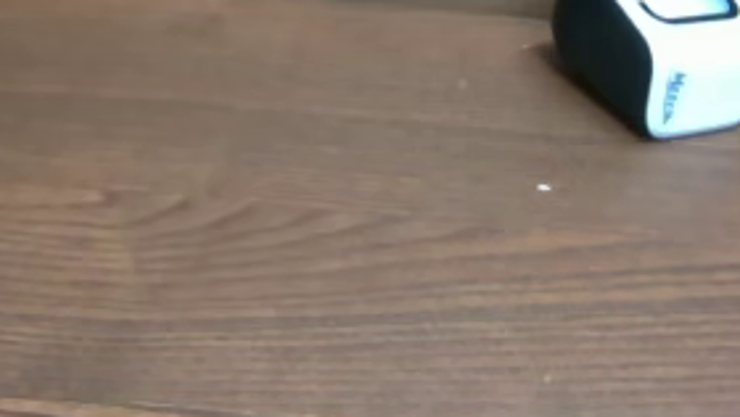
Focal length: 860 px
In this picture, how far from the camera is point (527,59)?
572 mm or so.
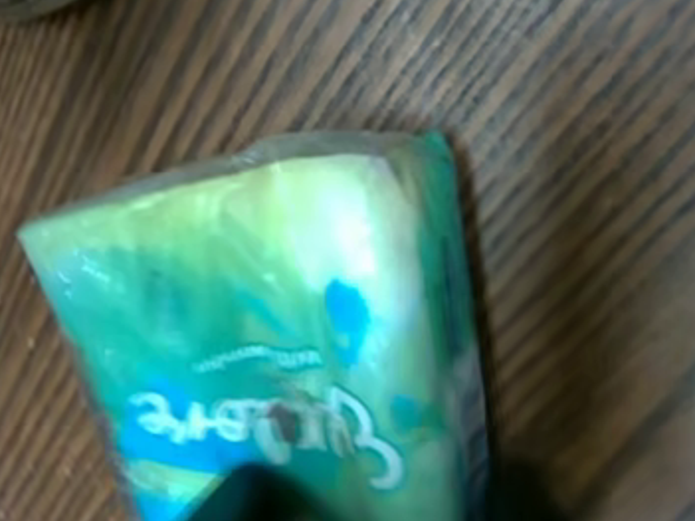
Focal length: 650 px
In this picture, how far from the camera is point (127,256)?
82 mm or so.
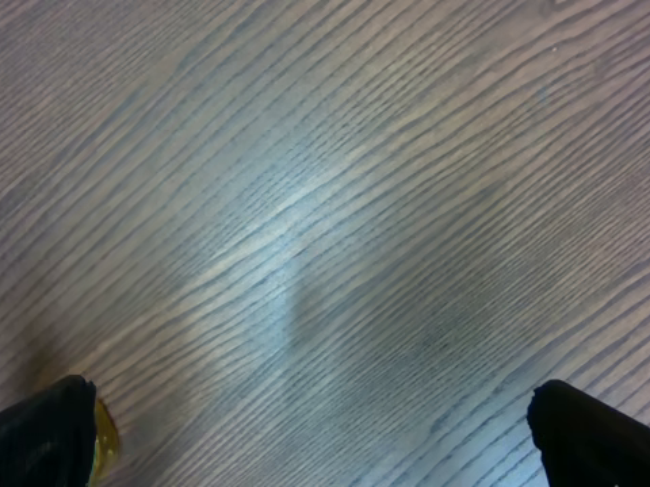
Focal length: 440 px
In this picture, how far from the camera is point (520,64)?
270 mm or so.
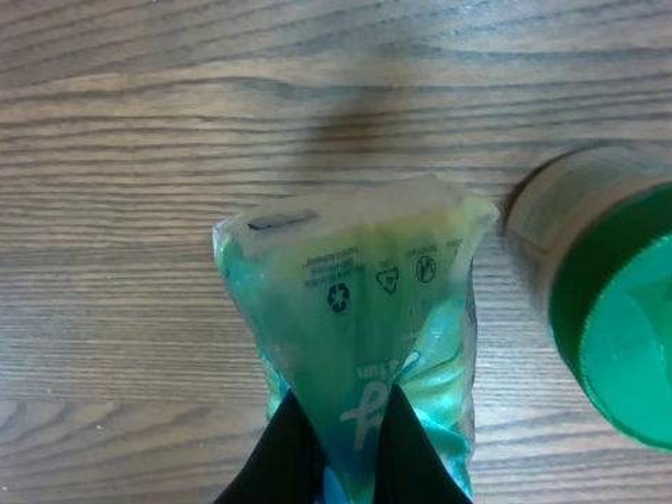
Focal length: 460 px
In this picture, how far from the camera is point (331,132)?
179 mm or so.
